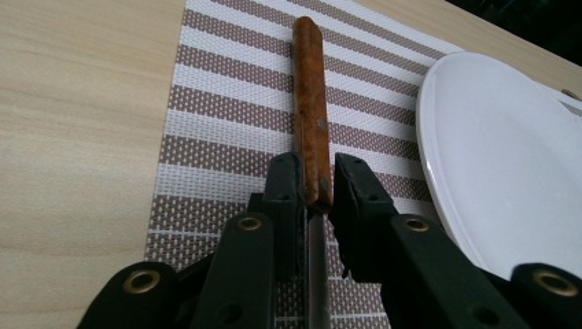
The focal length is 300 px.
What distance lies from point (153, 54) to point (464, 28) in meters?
0.267

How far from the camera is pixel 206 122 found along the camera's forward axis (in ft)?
0.379

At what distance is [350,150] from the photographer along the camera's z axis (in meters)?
0.141

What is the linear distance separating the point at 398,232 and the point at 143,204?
0.076 metres

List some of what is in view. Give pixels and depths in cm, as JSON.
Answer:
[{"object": "wooden handle", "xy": [310, 103], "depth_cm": 11.3}]

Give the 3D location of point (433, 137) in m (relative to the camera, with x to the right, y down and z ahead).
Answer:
(0.067, -0.013, 0.140)

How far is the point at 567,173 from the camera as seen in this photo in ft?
0.686

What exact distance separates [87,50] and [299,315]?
4.64 inches

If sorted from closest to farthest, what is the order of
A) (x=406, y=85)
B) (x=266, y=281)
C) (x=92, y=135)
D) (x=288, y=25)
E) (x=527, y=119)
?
(x=266, y=281) < (x=92, y=135) < (x=288, y=25) < (x=406, y=85) < (x=527, y=119)

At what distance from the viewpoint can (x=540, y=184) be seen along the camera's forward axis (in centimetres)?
19.0

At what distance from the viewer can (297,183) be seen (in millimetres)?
86

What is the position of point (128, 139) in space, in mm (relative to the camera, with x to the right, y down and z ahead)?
(-55, -9, 101)

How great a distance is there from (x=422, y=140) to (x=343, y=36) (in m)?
0.084

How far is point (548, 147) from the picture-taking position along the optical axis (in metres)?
0.213

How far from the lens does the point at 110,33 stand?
11.5 cm

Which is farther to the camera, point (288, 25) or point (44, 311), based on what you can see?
point (288, 25)

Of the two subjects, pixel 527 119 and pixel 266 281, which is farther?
pixel 527 119

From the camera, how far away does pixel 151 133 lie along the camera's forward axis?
10.5 cm
